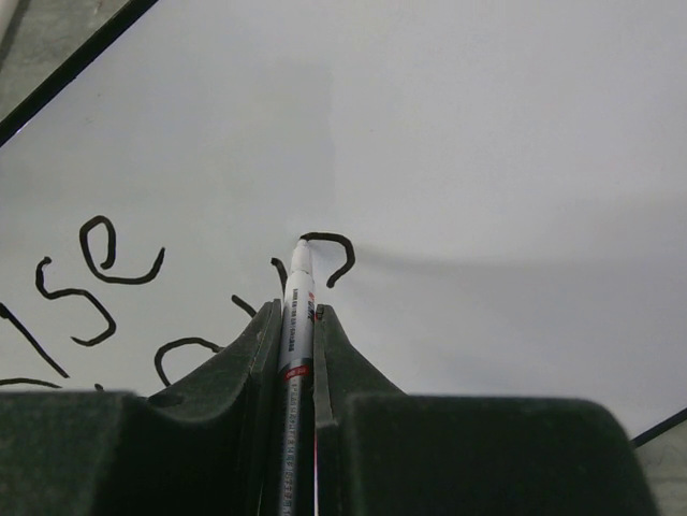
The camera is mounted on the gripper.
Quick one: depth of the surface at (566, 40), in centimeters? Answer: 17.2 centimeters.
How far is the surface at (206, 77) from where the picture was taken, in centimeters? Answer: Looks like 16.5 centimeters.
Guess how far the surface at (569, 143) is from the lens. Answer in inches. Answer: Depth: 7.3 inches.
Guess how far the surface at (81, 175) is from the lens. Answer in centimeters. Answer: Somewhere near 17.3 centimeters.
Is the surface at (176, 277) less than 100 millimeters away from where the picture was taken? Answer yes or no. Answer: no
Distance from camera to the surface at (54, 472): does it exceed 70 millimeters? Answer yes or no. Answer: no
